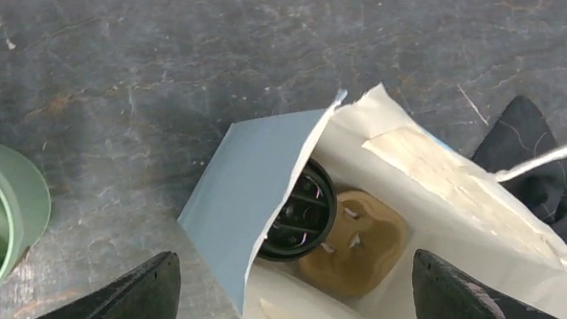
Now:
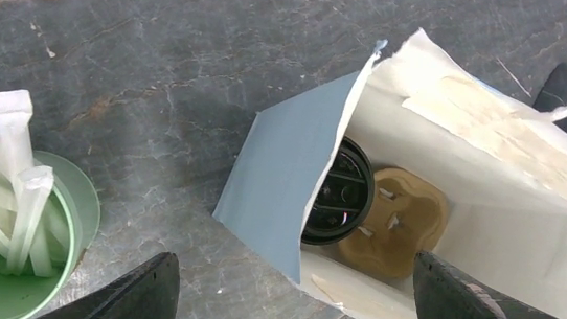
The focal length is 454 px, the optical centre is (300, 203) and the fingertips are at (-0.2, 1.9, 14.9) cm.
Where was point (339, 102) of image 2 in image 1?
[302, 137]
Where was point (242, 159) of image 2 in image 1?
[210, 170]
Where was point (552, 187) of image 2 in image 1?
[498, 233]
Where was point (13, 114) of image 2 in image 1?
out of view
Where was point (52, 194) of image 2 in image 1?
out of view
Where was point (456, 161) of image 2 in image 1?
[413, 196]
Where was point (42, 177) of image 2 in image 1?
out of view
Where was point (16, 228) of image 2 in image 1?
out of view
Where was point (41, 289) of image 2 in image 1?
out of view
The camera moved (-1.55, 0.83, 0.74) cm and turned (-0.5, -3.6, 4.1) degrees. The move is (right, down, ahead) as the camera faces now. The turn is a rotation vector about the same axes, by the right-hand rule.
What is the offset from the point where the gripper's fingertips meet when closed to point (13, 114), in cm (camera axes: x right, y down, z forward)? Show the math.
In image 1: out of view, so can't triangulate
Estimated depth ≈ 20.2 cm
Right of the camera = (x - centre x) · depth / focal length = (13 - 300) · 20.2 / 454 = -12.8 cm
Down from the camera = (y - centre y) · depth / focal length = (114 - 203) · 20.2 / 454 = -4.0 cm
From the fingertips = (right, down, depth) - fingertips = (-12.8, -4.0, 20.2) - (-0.2, 1.9, 14.9) = (-12.6, -5.9, 5.3) cm
If I closed now, would that point be between the fingertips? no
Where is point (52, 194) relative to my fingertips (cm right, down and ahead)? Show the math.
In image 1: out of view, so can't triangulate
Estimated depth ≈ 28.3 cm
Right of the camera = (x - centre x) · depth / focal length = (52 - 300) · 28.3 / 454 = -15.5 cm
Down from the camera = (y - centre y) · depth / focal length = (194 - 203) · 28.3 / 454 = -0.6 cm
From the fingertips = (right, down, depth) - fingertips = (-15.5, -0.6, 28.3) - (-0.2, 1.9, 14.9) = (-15.3, -2.5, 13.4) cm
If I closed now, would that point be between the fingertips? no
